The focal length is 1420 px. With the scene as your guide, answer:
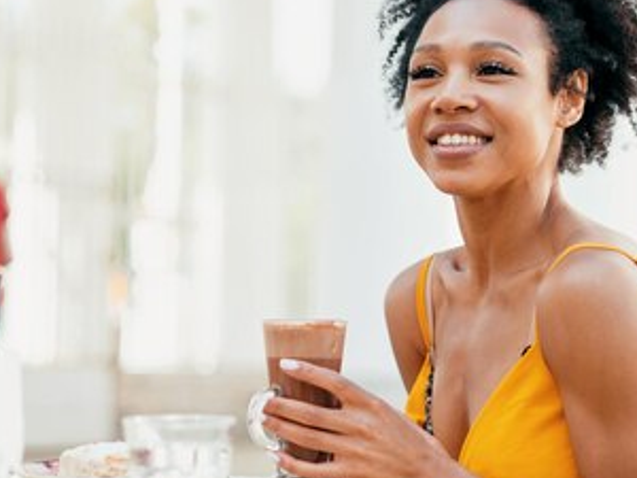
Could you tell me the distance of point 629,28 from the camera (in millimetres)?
2042

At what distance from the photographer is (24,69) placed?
979 centimetres

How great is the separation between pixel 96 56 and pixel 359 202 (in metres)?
5.31

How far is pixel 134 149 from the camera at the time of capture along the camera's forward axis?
10.5 meters

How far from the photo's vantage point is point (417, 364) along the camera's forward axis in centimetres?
219

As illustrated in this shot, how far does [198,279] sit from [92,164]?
1.36 meters

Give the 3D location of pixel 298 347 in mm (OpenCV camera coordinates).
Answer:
(-24, 127, 1671)

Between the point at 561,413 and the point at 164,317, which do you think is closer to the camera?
the point at 561,413

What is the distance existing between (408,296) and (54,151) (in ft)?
26.5

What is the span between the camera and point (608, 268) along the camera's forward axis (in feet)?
5.37

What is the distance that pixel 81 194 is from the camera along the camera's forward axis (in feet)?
33.1

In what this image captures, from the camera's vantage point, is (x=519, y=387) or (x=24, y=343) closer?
(x=519, y=387)

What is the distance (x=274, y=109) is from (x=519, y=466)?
968cm

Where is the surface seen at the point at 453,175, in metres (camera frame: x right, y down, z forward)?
(0.18, -0.08, 1.86)

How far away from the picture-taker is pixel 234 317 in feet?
36.5

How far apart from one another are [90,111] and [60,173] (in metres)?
0.49

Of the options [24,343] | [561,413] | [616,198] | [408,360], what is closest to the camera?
[561,413]

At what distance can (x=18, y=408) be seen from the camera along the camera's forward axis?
1244 mm

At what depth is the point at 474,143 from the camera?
185 centimetres

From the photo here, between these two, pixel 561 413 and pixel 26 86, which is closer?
pixel 561 413

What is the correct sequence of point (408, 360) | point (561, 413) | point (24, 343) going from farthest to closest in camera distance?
point (24, 343) > point (408, 360) > point (561, 413)

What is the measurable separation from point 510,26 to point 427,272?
1.42 feet

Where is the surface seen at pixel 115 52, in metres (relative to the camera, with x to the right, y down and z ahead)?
(-1.46, -1.34, 10.34)
